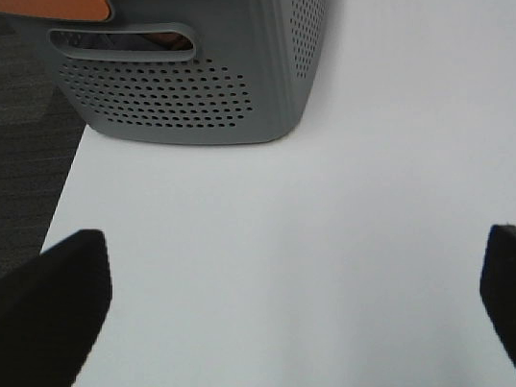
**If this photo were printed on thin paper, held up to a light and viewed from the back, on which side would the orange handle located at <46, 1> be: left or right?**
Right

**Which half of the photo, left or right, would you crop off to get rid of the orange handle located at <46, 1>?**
Left

